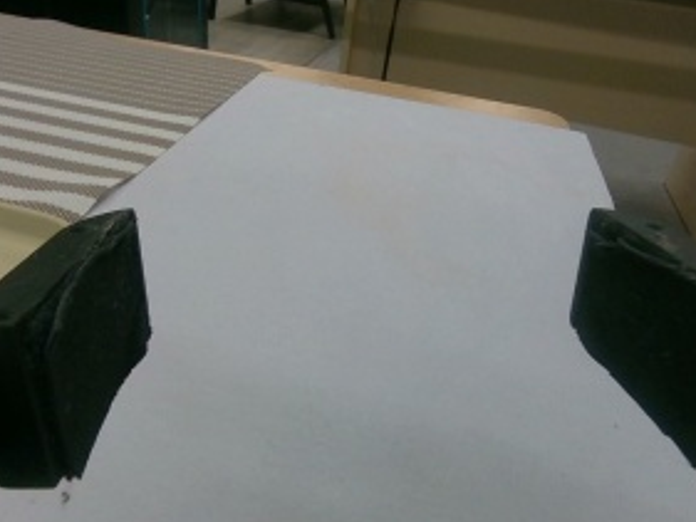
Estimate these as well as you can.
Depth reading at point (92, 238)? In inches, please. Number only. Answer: 3.4
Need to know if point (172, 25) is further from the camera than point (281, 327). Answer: yes
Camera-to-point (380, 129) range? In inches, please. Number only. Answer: 14.0
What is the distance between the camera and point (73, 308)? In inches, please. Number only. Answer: 2.9
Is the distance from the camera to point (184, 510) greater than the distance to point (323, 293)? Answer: no
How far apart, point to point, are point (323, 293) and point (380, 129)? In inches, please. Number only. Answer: 6.9
